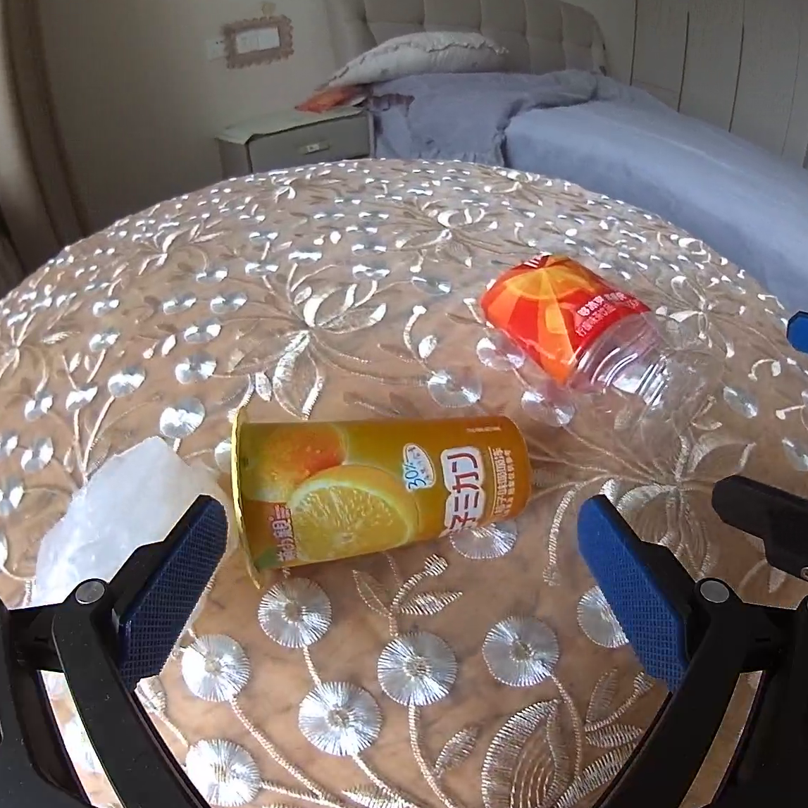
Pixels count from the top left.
What's the camera depth reading for the round embroidered tabletop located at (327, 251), in centimeters?

29.7 cm

Width across the glossy printed paper cup, please. Report lengths in centimeters.

3.8 cm

If you stretched a string from the round embroidered tabletop straight to the glossy printed paper cup located at (380, 491), how long would it be, in centimeters?

22.5 cm

Do you think the glossy printed paper cup or the bed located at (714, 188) is closer to the camera?

the glossy printed paper cup

